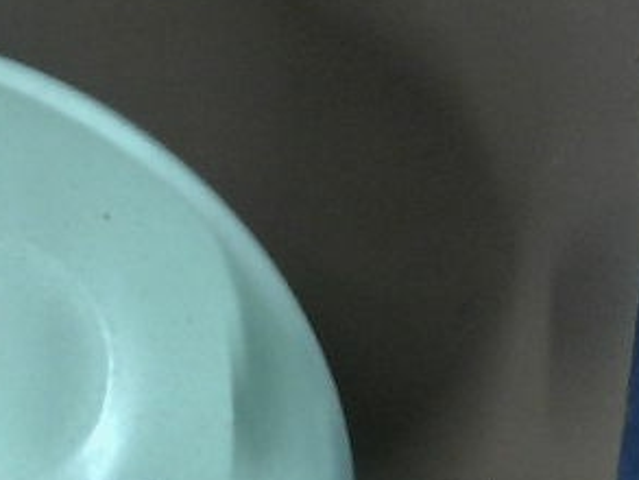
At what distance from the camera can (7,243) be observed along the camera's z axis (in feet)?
0.577

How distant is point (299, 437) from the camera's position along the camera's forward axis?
0.487 ft

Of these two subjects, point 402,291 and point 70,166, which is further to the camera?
point 402,291

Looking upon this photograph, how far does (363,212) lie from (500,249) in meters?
0.026

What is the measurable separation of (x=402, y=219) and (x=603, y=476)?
2.57 inches

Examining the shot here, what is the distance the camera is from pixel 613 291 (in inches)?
7.48

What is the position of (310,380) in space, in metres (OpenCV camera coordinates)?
(-0.001, 0.018, 0.134)

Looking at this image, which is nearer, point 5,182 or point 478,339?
point 5,182

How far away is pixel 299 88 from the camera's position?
0.574 feet

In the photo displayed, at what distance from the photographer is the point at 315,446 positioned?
0.143 meters

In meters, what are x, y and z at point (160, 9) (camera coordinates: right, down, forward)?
(-0.027, -0.039, 0.169)

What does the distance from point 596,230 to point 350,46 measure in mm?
56

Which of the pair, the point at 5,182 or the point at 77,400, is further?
the point at 77,400

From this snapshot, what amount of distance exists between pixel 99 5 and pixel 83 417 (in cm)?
7.5

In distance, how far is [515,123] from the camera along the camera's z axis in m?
0.179

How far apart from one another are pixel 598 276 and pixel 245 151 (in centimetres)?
6.8

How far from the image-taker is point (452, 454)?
199 millimetres

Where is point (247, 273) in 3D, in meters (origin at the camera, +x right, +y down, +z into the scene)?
(-0.009, 0.004, 0.128)

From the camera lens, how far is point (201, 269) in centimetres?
16.6

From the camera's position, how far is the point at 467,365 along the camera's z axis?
0.193 m
